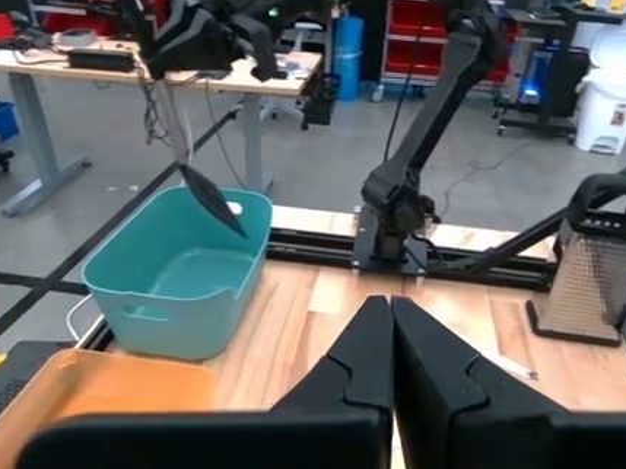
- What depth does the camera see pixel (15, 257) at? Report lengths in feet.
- Looking through the camera, pixel (15, 257) is about 7.4 feet away.
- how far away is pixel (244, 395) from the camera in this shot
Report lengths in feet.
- The camera is separated from pixel (244, 395) by 1.9 feet.
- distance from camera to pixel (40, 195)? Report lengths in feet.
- Pixel (40, 195) lies at roughly 8.9 feet from the camera.
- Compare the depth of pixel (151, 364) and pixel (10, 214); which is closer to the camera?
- Measured from the camera, the closer of pixel (151, 364) and pixel (10, 214) is pixel (151, 364).
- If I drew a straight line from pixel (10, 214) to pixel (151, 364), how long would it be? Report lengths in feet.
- The 3D distance between pixel (10, 214) and pixel (151, 364) comes to 8.0 feet.
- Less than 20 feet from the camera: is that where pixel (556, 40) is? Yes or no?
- yes
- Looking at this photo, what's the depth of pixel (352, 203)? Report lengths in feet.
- Pixel (352, 203) has a depth from the camera of 9.1 feet.
